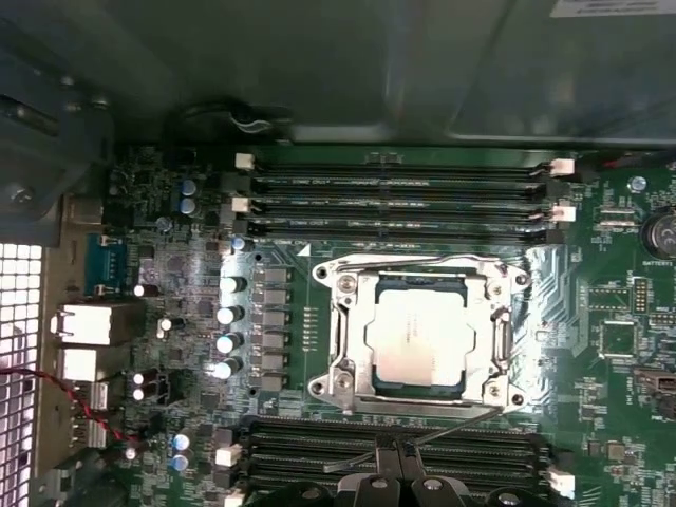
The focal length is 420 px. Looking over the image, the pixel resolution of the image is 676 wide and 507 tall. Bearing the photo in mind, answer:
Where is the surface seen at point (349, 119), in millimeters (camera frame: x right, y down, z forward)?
(5, -60, 179)

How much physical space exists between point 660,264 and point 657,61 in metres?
0.12

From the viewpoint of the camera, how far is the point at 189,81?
5.93 inches

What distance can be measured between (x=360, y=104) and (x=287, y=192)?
5.7cm

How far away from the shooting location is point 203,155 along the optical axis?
206 mm

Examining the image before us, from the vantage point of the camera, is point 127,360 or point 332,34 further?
point 127,360

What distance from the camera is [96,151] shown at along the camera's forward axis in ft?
0.55

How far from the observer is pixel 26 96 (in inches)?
5.36

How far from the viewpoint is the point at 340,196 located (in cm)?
20.0

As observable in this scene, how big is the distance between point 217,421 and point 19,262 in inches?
4.38

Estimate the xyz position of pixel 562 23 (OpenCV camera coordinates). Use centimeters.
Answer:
(5.9, -6.2, 10.8)

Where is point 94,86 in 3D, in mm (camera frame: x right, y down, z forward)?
(-91, -65, 154)

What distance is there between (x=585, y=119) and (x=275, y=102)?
0.12m

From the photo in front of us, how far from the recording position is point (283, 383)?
20.2cm

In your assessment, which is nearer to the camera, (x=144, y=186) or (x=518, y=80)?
(x=518, y=80)

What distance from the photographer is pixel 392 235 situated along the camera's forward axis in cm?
20.0

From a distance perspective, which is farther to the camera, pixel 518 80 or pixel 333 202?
pixel 333 202

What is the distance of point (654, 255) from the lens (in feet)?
0.65

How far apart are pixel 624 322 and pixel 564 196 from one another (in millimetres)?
69

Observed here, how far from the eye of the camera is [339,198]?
0.20 metres

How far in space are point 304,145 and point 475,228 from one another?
9.2 cm
